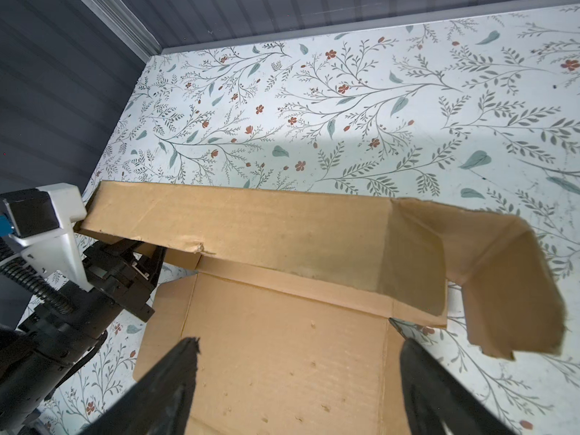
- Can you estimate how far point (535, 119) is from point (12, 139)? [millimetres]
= 829
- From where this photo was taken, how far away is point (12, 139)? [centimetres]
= 47.9
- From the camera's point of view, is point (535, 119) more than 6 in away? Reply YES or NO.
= YES
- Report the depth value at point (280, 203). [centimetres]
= 14.4
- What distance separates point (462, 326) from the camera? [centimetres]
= 23.5
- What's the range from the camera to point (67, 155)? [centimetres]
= 55.5
